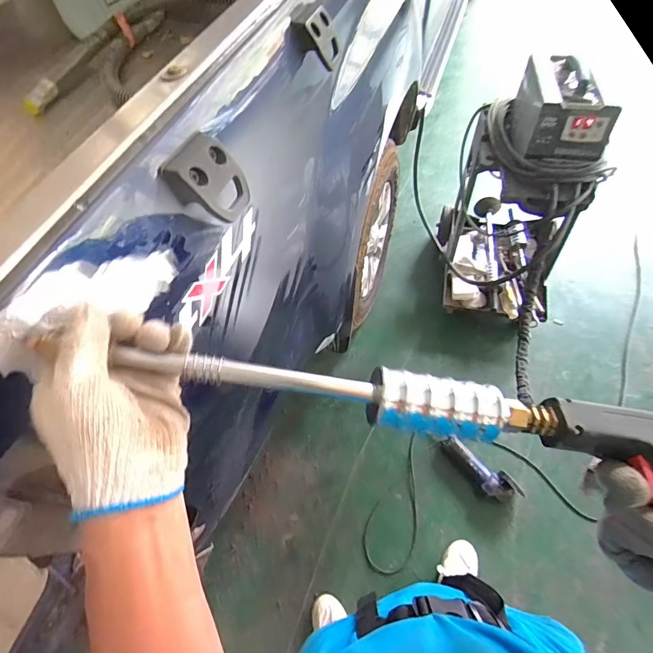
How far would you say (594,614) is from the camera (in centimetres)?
109.4

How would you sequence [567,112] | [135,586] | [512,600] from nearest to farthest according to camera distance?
[135,586], [567,112], [512,600]

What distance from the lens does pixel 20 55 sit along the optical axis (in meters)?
1.46

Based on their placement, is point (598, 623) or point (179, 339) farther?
point (598, 623)

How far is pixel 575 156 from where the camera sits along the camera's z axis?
104.7 centimetres

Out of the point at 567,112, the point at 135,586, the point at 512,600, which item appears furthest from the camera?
the point at 512,600

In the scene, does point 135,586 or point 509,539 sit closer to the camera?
point 135,586

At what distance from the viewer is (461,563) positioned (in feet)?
3.84

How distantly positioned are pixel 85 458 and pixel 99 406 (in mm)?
29

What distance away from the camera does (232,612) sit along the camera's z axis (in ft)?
3.98

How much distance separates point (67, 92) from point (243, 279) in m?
1.27

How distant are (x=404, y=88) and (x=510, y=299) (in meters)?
0.88

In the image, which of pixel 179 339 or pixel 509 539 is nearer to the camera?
pixel 179 339

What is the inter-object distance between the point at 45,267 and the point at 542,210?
1.17m

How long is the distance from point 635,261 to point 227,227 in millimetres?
1946

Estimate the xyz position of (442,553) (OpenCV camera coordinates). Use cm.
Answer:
(37.7, 73.8, 125.9)

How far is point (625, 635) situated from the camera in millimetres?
1039

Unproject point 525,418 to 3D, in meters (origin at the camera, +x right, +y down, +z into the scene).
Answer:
(0.159, 0.073, 0.310)

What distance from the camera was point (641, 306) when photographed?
1.58 metres

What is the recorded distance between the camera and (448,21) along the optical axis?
1834 millimetres

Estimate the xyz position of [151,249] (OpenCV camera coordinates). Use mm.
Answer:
(-176, -78, 391)

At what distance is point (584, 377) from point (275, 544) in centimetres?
128.0

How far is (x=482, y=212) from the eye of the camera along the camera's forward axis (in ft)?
5.65
